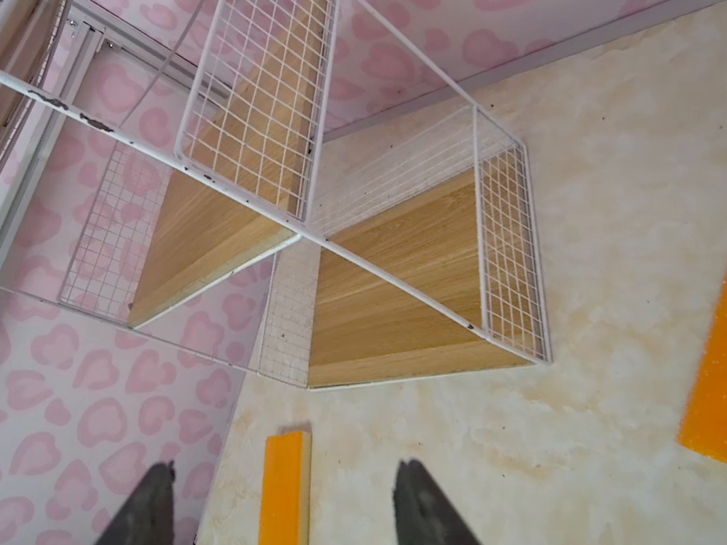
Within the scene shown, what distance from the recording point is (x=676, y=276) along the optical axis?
0.353 m

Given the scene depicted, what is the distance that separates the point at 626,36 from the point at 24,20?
1.583 ft

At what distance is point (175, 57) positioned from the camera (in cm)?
67.3

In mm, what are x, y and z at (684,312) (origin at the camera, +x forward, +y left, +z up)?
(344, -203, -21)

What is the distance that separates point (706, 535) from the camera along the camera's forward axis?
0.308 meters

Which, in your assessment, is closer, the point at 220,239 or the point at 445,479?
the point at 220,239

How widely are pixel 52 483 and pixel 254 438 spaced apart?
30.3cm

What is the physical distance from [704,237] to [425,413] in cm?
25.1

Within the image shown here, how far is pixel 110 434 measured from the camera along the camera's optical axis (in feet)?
2.210

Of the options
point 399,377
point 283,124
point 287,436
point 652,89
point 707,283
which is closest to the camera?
point 283,124

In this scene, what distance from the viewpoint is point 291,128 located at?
0.869 feet

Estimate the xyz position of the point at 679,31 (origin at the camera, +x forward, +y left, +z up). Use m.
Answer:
(0.399, -0.245, 0.181)

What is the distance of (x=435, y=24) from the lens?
0.516 metres

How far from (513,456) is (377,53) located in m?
0.449

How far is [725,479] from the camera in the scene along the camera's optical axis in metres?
0.309

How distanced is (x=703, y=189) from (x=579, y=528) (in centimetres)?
23.0

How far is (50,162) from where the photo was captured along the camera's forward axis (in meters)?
0.598

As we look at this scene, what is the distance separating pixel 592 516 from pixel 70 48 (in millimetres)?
775

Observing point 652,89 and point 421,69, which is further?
point 421,69

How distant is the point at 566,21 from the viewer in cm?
47.5

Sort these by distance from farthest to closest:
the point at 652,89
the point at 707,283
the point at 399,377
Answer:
the point at 399,377 > the point at 652,89 > the point at 707,283

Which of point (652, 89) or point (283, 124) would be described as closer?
point (283, 124)

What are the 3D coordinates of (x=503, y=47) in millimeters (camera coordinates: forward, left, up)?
(527, -152, 236)
